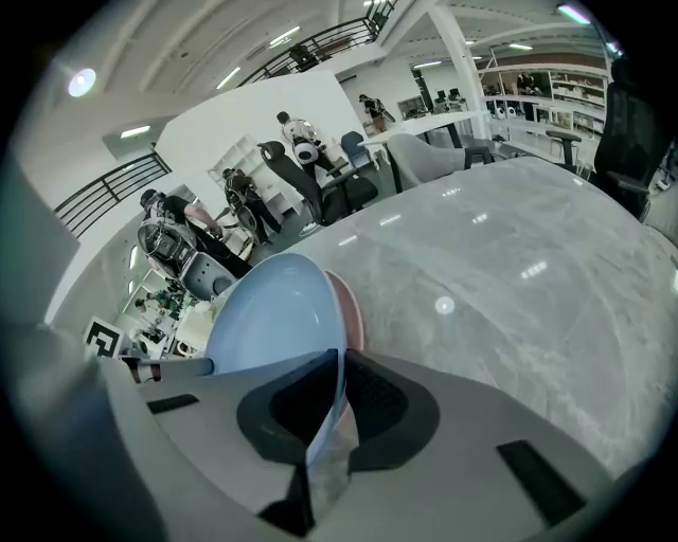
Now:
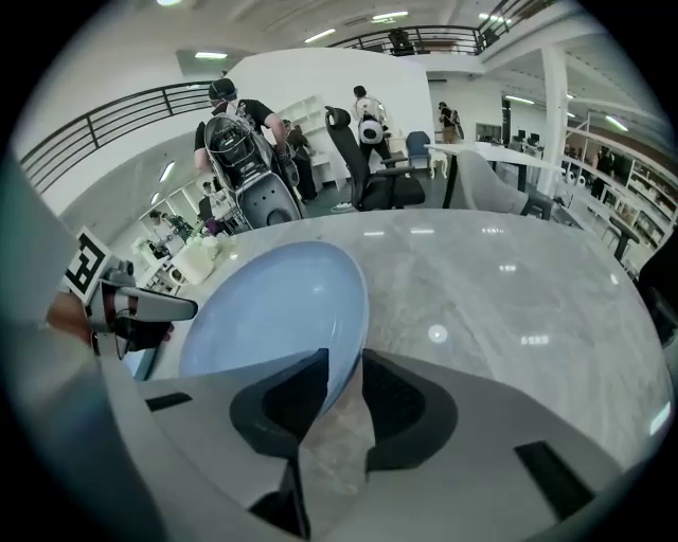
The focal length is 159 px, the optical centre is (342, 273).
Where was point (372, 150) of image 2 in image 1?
[315, 166]
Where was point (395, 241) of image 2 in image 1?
[362, 241]
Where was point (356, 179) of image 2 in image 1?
[310, 198]
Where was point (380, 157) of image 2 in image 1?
[325, 169]
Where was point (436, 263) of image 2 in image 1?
[399, 244]
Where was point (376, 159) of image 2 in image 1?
[322, 173]
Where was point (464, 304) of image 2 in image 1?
[432, 266]
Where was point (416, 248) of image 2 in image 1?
[377, 240]
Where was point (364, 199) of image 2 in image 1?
[325, 214]
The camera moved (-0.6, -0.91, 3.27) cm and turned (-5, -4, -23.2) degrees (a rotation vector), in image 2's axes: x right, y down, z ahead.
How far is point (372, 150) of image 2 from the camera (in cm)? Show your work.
Match in image 1: (315, 166)
Lens distortion: too large to triangulate
Depth ≈ 221.3 cm
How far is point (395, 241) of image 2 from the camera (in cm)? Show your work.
Match in image 1: (362, 241)
Lens distortion: small
With the camera's turn undone = (362, 241) rotated by (5, 4, 23.2) degrees = (388, 239)
Shift in x = 388 - 395 = -7 px, too small to triangulate
Depth ≈ 23.9 cm
